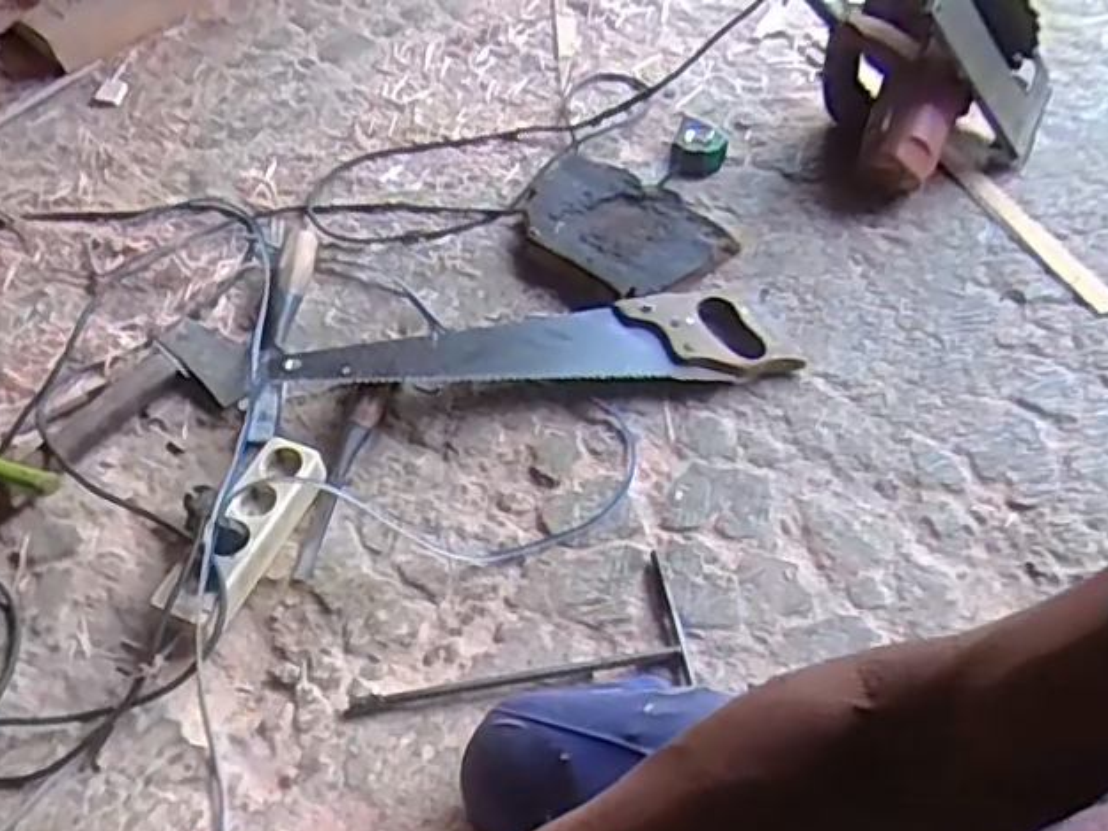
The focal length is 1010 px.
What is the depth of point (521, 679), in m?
0.842
